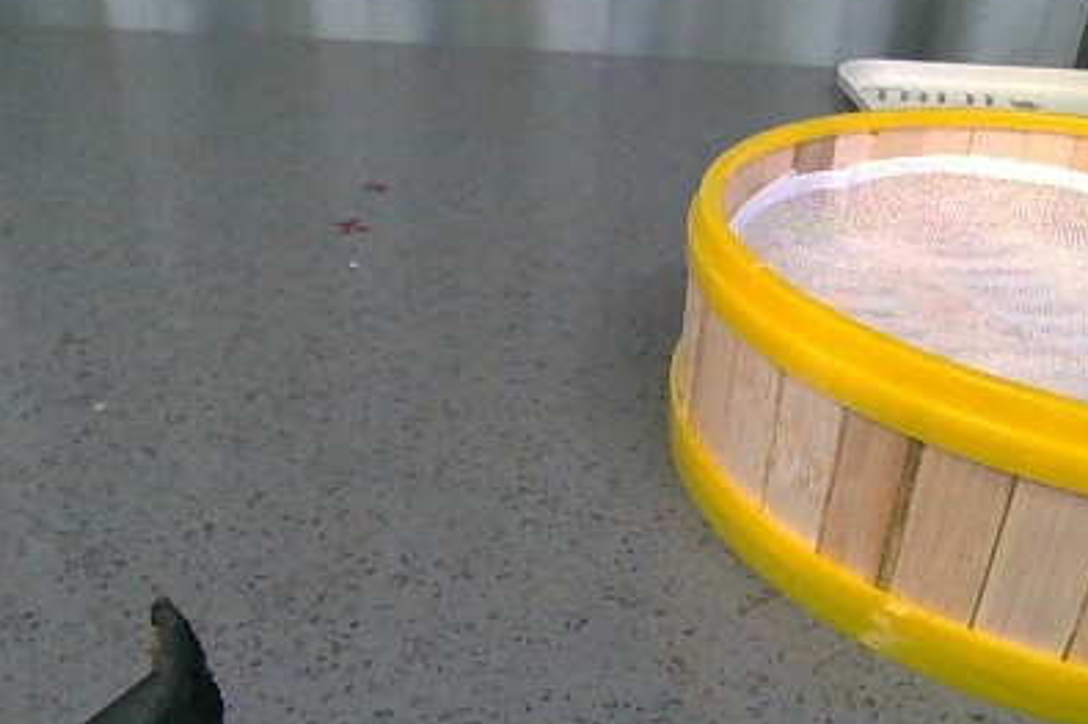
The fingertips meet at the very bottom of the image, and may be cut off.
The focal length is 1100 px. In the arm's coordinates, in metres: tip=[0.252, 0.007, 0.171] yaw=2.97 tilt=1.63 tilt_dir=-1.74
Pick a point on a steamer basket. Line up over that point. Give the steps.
Steamer basket: at (1001, 532)
Where the gripper would land: below the picture
Gap right in the picture ≈ 0.073 m
Gap up in the picture ≈ 0.095 m
Picture right, in the arm's axes = (cos(yaw), sin(yaw)) = (cos(2.97), sin(2.97)) = (-0.985, 0.171)
Picture up, in the arm's axes = (-sin(yaw), cos(yaw)) = (-0.171, -0.985)
Move = gap right × picture right + gap up × picture up = 0.073 × (-0.985, 0.171) + 0.095 × (-0.171, -0.985) = (-0.088, -0.081) m
Goal = tip + move = (0.252, 0.007) + (-0.088, -0.081) = (0.164, -0.074) m
Distance to move = √((-0.088)² + (-0.081)²) = 0.120 m
Lined up to begin with (within 0.02 m)? 0.120 ≥ 0.02, so no
